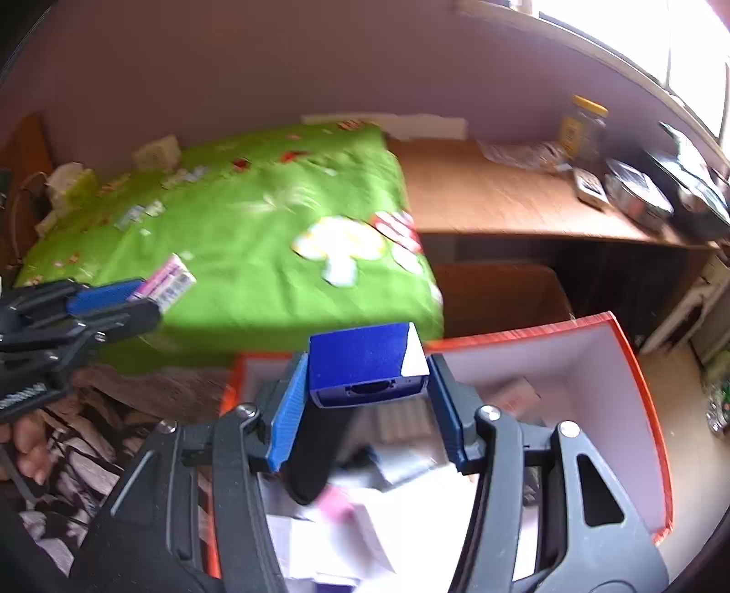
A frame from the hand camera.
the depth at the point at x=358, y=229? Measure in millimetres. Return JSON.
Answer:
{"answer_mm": 208}
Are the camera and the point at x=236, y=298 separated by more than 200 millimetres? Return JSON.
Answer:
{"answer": false}
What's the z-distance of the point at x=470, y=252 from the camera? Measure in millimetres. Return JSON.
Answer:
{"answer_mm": 665}
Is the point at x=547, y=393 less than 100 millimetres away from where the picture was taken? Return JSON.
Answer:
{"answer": false}
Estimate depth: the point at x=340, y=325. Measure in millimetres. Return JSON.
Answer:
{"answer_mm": 157}
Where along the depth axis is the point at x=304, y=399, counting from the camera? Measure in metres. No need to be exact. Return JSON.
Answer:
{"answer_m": 0.10}
